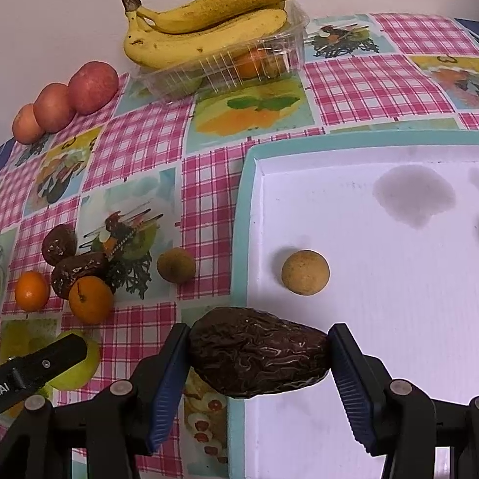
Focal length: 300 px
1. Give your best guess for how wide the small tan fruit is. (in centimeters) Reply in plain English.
The estimated width of the small tan fruit is 2.7 cm.
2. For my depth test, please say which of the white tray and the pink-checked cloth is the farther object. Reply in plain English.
Between the white tray and the pink-checked cloth, the object deeper in the scene is the pink-checked cloth.
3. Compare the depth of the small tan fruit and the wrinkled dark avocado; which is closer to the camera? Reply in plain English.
In this photo, of the small tan fruit and the wrinkled dark avocado, the one closer to the camera is the wrinkled dark avocado.
